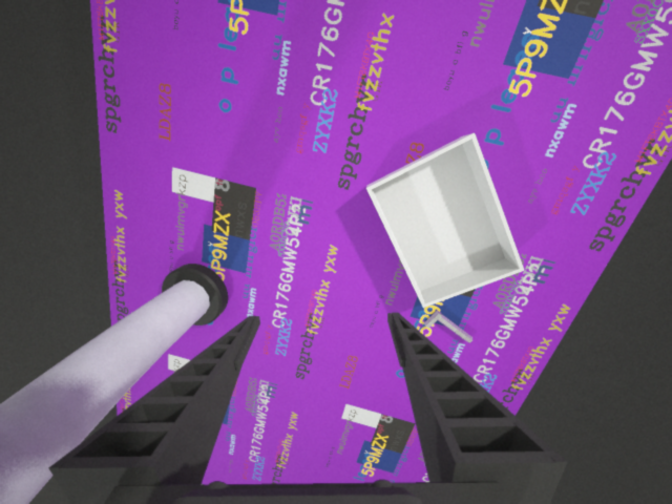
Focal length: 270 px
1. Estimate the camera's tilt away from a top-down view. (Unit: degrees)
20°
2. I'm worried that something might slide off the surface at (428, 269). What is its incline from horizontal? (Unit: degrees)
0°
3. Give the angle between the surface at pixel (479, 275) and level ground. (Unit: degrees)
90°
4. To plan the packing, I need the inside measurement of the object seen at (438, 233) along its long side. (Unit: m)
0.147 m
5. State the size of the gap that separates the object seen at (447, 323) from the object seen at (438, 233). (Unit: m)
0.031 m
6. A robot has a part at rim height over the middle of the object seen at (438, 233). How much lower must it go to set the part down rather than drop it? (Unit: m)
0.034 m
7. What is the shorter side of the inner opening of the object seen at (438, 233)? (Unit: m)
0.106 m
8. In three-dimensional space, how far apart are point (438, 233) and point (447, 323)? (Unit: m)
0.122 m
